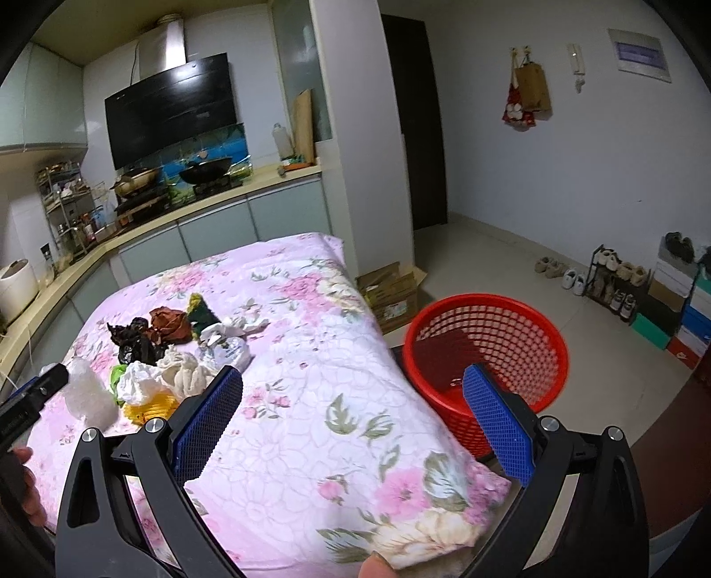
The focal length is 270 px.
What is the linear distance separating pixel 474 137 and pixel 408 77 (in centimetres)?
74.8

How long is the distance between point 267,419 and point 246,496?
0.080 metres

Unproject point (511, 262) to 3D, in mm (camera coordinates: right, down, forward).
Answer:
(1111, -204, 1689)

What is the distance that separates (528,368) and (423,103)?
92.07 inches

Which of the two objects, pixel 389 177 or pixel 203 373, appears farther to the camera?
pixel 389 177

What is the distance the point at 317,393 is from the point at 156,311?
0.292 m

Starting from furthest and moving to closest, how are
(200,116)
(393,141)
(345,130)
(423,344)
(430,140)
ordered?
(430,140), (200,116), (393,141), (345,130), (423,344)

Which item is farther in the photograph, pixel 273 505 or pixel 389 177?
pixel 389 177

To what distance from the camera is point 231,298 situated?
435 millimetres

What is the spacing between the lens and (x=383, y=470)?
6.94 inches

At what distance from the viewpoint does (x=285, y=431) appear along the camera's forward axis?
21.6 centimetres

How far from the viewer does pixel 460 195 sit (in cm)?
226.9

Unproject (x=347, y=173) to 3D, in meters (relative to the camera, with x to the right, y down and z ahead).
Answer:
(-0.026, -0.490, 1.063)

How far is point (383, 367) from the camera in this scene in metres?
0.266

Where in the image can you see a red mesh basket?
(489, 347)

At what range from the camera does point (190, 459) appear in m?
0.060

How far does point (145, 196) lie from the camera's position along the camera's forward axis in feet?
3.416

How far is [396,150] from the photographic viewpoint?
3.599 ft
